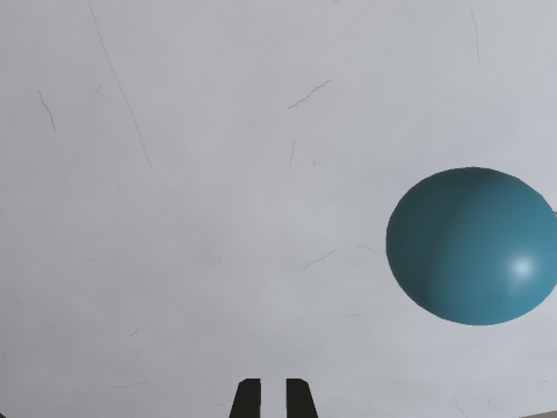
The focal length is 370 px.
**Question:** Quick one: depth of the point at x=56, y=173? Answer in a sentence.
**Answer:** The camera's distance to the point at x=56, y=173 comes out to 18.3 cm.

**Question:** Compute the depth of the ball seen at x=475, y=246 in camera coordinates. Answer in a sentence.
**Answer:** From the viewpoint of this photo, the ball seen at x=475, y=246 is 12.9 cm away.

**Question:** How do the point at x=89, y=374 and the point at x=302, y=146 compare, which is closer to the camera? Answer in a sentence.
**Answer:** Between the point at x=89, y=374 and the point at x=302, y=146, the lens is nearest to the point at x=302, y=146.

